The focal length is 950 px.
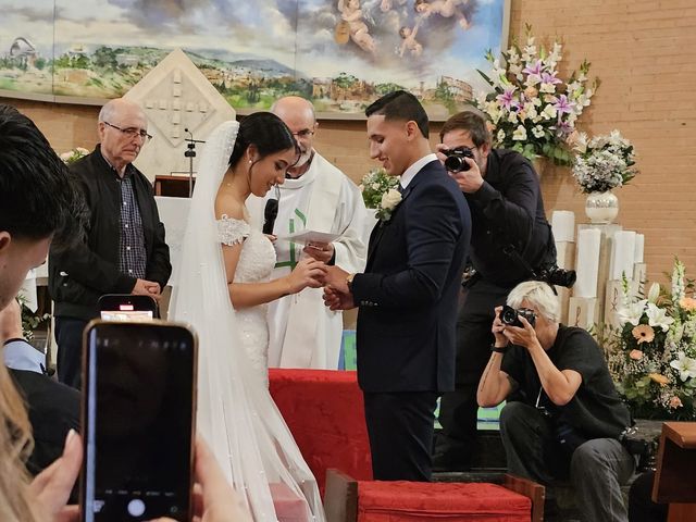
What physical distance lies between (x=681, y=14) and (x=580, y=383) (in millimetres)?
5110

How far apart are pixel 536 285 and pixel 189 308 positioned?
5.08 feet

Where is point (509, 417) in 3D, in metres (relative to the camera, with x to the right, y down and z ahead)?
(0.72, 0.69, 4.21)

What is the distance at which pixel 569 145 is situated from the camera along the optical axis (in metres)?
8.13

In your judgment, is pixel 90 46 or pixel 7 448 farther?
pixel 90 46

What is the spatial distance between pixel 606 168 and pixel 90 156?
3782 mm

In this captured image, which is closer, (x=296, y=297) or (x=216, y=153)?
(x=216, y=153)

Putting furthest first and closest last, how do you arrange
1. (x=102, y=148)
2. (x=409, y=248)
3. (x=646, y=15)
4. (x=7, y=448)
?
1. (x=646, y=15)
2. (x=102, y=148)
3. (x=409, y=248)
4. (x=7, y=448)

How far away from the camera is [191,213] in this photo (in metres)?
3.50

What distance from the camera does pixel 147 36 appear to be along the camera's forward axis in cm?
865

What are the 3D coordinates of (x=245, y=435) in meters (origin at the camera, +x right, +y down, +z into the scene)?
(-0.37, 0.63, 3.42)

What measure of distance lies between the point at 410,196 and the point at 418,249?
0.67ft

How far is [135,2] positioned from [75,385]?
564 cm

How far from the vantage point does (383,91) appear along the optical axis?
8922 millimetres

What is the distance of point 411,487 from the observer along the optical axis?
128 inches

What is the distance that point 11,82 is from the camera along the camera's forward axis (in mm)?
8195

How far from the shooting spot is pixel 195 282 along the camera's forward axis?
3494 mm

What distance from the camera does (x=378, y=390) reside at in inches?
132

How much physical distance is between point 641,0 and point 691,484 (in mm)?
6110

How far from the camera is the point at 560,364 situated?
4.11 meters

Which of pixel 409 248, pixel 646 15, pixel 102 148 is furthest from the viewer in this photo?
pixel 646 15

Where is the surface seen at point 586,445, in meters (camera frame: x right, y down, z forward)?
(1.00, 0.77, 3.95)
